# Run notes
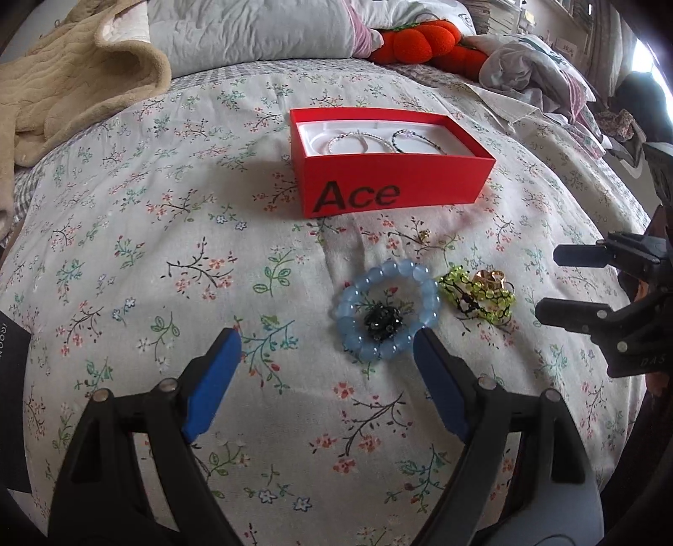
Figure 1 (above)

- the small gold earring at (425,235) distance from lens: 196 mm
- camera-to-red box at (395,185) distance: 193 mm
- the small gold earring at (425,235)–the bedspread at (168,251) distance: 203 mm
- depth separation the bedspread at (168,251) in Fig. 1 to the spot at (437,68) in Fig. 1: 421 mm
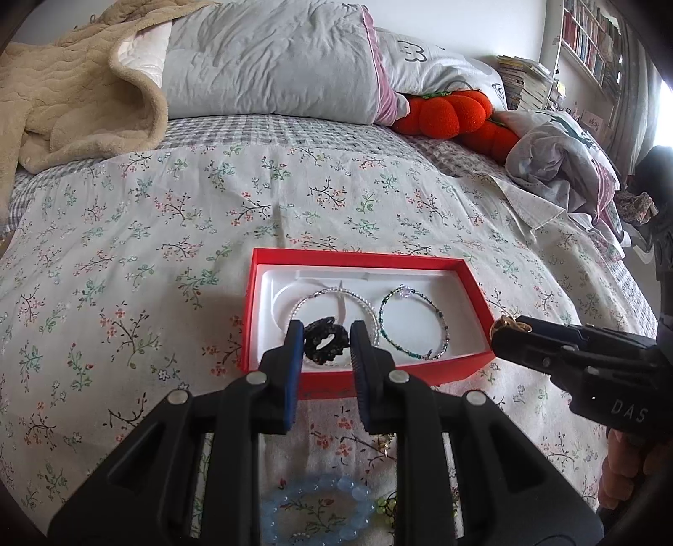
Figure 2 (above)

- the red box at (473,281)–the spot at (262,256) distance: 170 mm
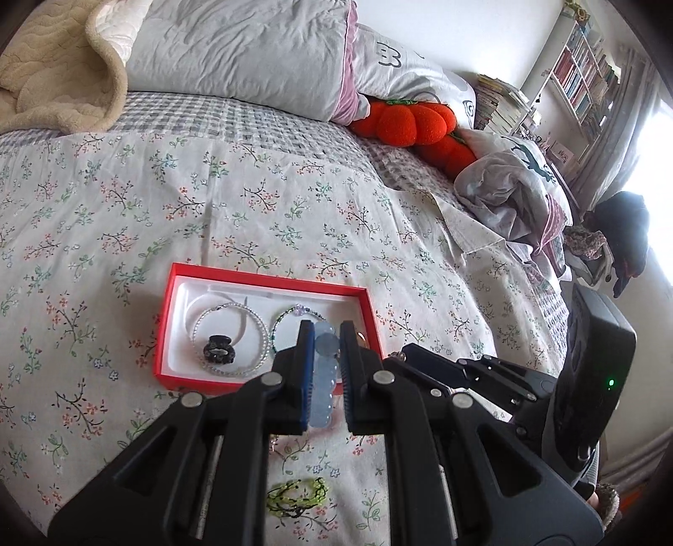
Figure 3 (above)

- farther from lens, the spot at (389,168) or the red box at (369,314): the spot at (389,168)
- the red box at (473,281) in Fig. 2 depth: 190 mm
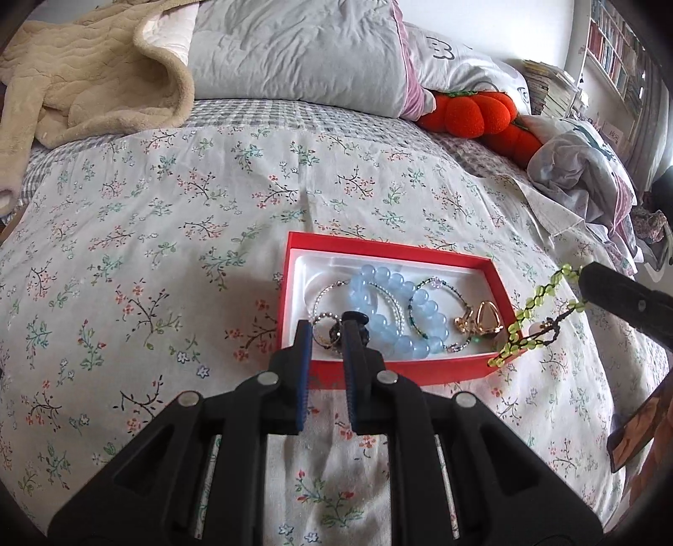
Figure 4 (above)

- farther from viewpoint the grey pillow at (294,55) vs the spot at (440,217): the grey pillow at (294,55)
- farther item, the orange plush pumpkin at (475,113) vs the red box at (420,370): the orange plush pumpkin
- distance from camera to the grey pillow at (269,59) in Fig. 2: 460 mm
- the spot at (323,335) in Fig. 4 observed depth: 148 mm
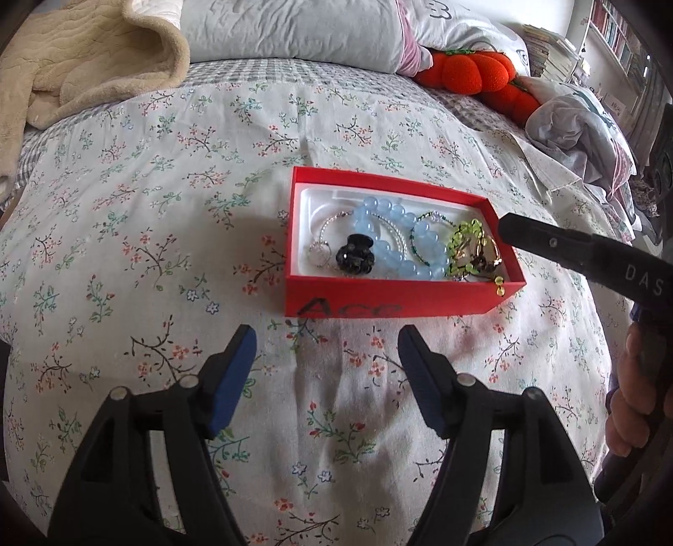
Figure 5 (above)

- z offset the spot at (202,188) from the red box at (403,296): 86 mm
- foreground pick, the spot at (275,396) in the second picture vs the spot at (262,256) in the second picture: the spot at (275,396) in the second picture
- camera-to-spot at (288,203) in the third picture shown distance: 378 mm
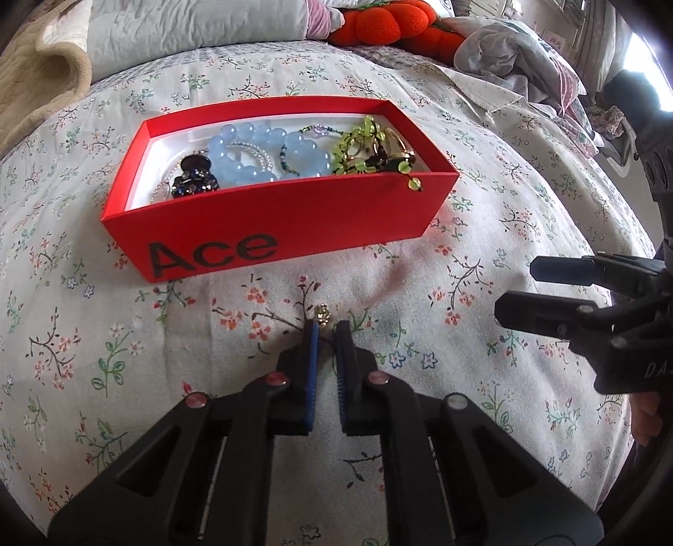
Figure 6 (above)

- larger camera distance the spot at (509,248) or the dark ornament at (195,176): the spot at (509,248)
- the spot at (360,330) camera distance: 119 mm
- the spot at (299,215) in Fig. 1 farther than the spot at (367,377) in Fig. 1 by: 72 mm
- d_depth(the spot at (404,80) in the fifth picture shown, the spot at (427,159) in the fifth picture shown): 202 mm
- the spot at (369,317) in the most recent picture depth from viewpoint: 123 mm
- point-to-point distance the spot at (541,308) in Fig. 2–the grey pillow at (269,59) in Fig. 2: 718 mm
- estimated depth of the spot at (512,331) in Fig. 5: 186 mm
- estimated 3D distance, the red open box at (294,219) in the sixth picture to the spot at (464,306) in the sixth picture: 111 mm
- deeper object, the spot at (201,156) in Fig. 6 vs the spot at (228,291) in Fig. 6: the spot at (228,291) in Fig. 6
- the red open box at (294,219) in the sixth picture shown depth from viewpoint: 117 mm
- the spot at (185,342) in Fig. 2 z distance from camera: 174 mm
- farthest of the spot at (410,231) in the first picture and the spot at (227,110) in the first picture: the spot at (227,110) in the first picture
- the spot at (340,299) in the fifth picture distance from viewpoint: 151 mm
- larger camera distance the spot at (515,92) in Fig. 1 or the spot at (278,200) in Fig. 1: the spot at (515,92) in Fig. 1
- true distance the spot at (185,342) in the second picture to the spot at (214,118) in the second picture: 561 mm
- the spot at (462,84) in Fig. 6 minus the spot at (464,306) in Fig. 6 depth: 203 mm
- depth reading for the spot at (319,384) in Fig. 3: 109 mm
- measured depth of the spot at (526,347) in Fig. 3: 336 mm
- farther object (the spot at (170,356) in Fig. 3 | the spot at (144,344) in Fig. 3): the spot at (144,344) in Fig. 3
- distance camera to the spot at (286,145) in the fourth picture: 342 mm
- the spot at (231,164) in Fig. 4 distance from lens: 319 mm
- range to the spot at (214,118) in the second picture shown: 516 mm
